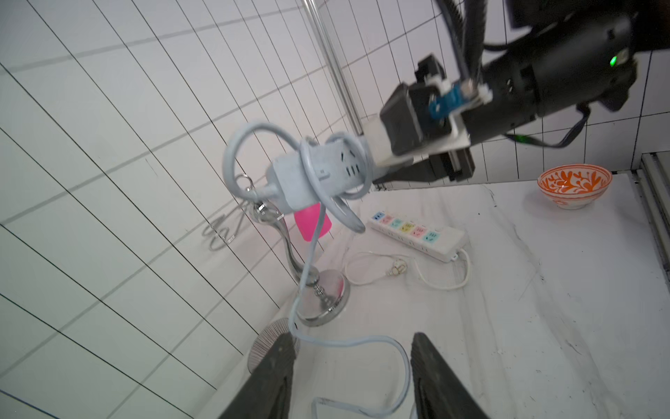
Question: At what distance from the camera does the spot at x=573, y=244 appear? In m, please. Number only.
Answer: 0.444

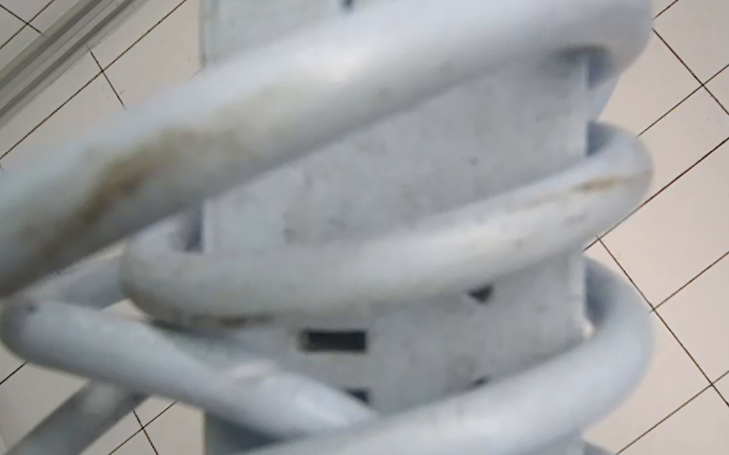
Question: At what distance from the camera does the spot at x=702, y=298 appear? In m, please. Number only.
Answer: 0.546

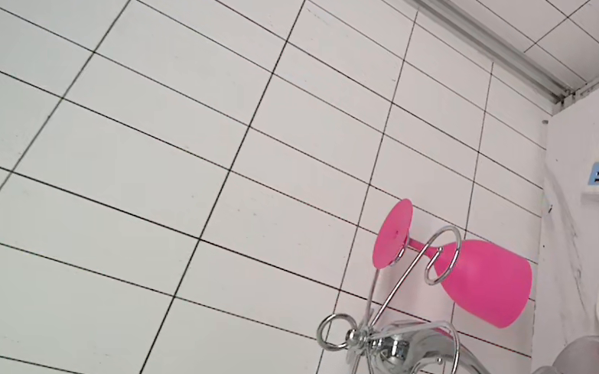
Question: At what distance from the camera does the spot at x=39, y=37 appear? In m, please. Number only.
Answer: 0.609

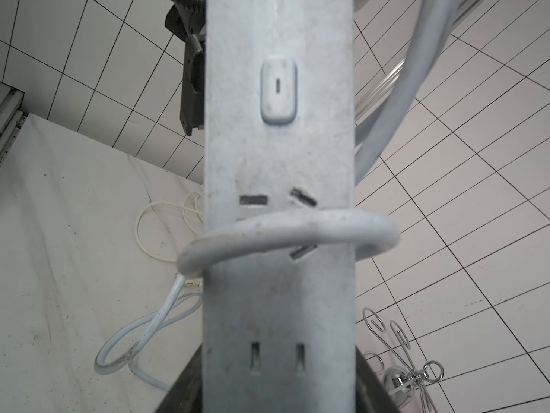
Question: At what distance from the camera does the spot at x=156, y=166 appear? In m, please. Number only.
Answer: 0.720

